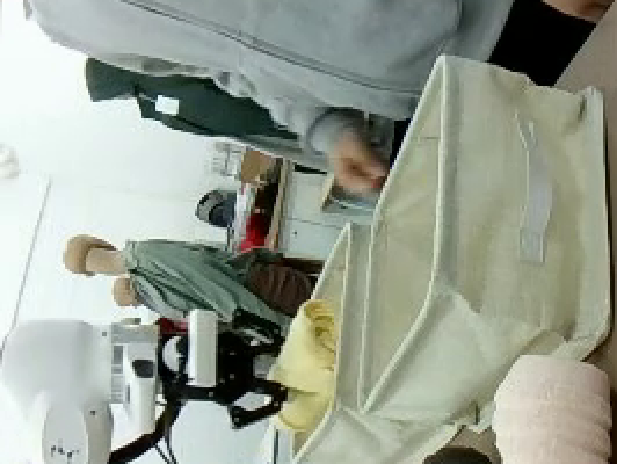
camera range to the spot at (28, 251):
4.99 metres.
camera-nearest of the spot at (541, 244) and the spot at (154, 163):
The spot at (541, 244).
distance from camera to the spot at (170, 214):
5.30 metres.
